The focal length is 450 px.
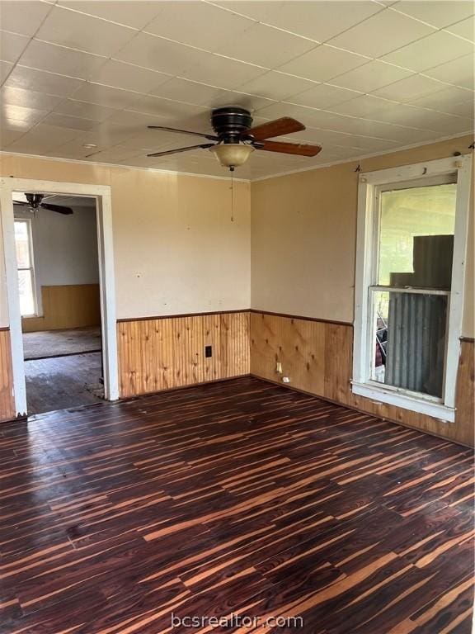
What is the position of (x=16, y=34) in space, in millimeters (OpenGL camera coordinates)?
(-930, 1191, -1886)

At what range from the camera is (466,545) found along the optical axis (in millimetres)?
2357

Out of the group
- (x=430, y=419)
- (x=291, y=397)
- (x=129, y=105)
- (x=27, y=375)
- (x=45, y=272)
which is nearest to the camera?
(x=129, y=105)

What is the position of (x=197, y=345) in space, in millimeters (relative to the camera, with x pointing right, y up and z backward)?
(-477, -339, -5332)

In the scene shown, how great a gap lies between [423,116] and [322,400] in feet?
9.30

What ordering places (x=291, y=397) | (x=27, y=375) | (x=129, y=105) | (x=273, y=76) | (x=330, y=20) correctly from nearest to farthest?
(x=330, y=20), (x=273, y=76), (x=129, y=105), (x=291, y=397), (x=27, y=375)

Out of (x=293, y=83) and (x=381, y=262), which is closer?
(x=293, y=83)

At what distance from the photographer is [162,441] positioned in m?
3.72

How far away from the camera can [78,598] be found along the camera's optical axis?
2006 mm

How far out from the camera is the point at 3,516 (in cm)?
263

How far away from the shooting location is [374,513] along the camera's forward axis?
264 centimetres

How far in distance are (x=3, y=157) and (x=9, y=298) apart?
4.12 ft

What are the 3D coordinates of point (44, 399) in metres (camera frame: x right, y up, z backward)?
(-2.10, -0.89, -4.85)

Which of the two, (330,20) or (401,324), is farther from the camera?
(401,324)

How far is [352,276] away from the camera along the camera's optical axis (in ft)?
14.3

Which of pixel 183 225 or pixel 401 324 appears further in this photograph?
pixel 183 225

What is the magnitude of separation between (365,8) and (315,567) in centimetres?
246

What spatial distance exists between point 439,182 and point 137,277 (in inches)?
121

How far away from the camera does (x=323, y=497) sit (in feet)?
9.26

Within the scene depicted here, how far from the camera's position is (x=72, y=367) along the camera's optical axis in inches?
245

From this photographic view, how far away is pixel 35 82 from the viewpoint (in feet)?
7.85

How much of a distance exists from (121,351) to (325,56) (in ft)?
11.6

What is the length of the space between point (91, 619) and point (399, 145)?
3871mm
